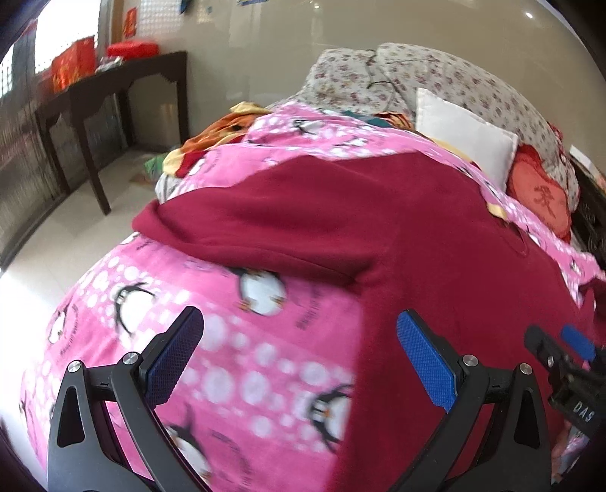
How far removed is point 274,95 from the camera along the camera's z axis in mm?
1061

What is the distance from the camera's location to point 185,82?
3.701ft

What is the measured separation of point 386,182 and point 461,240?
0.311 ft

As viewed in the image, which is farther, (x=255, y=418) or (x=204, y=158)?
(x=204, y=158)

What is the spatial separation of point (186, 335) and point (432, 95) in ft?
2.871

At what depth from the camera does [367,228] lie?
19.0cm

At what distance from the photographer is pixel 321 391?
0.134m

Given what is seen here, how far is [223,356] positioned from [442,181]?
26.9 cm

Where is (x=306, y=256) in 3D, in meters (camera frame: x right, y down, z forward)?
(0.004, 0.006, 0.171)

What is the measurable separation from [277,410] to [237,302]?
8.0cm

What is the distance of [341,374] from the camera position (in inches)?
5.63

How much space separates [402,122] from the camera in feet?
1.939

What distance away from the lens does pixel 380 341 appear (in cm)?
14.5

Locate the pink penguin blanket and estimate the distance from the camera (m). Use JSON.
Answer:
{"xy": [142, 309], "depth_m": 0.151}

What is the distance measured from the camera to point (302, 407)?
0.414ft

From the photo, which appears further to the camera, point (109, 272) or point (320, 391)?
point (109, 272)

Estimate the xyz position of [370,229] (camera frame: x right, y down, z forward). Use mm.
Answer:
(59, -15, 190)
